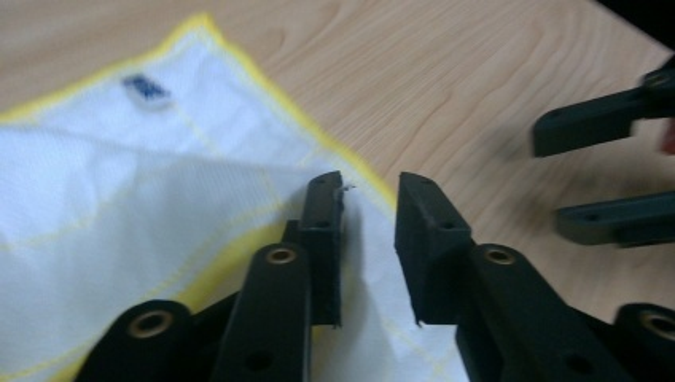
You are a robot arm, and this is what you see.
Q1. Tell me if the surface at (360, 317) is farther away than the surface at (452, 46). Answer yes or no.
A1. No

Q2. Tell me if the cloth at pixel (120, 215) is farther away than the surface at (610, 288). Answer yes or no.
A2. No

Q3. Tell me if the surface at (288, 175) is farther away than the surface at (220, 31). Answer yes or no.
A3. No

